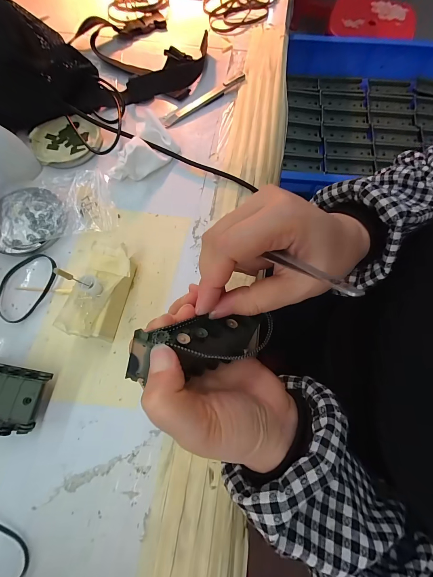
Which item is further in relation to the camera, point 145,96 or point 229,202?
point 145,96

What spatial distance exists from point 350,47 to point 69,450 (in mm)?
810

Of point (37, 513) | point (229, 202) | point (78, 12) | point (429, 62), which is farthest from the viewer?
point (429, 62)

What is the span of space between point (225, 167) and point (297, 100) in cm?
40.9

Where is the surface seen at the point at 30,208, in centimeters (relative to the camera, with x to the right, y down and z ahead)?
(-19.8, -8.7, 29.0)

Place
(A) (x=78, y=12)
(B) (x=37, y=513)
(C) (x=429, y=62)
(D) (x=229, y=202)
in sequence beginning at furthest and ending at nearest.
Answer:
1. (C) (x=429, y=62)
2. (A) (x=78, y=12)
3. (D) (x=229, y=202)
4. (B) (x=37, y=513)

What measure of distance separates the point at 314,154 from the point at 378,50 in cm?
28.0

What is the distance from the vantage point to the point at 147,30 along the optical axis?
0.39 m

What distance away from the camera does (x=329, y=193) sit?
21.3cm

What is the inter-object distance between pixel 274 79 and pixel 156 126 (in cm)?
17.8

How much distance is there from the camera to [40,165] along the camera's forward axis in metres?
0.31

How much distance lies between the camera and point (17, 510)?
0.720 ft

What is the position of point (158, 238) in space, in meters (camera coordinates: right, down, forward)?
(-0.062, -0.055, 0.287)

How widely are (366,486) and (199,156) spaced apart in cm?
35.0

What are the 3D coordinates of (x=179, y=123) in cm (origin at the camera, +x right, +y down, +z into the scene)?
(-4.7, -21.0, 32.9)

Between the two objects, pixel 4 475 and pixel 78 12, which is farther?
pixel 78 12

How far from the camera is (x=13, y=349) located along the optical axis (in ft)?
0.84

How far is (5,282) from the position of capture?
0.898 feet

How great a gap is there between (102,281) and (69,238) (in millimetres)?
80

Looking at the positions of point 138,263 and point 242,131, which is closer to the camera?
point 138,263

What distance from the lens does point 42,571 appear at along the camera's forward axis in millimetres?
208

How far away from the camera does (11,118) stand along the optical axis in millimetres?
312

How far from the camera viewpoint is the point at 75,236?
0.912 ft
